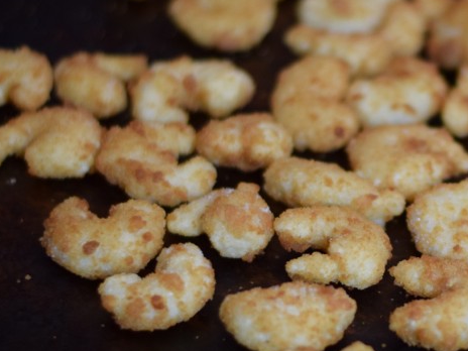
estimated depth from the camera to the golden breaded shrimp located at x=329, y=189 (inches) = 26
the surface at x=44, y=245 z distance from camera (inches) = 25
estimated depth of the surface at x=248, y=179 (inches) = 27
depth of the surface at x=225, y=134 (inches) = 27
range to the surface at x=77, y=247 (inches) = 25
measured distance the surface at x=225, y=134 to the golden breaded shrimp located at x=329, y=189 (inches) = 2
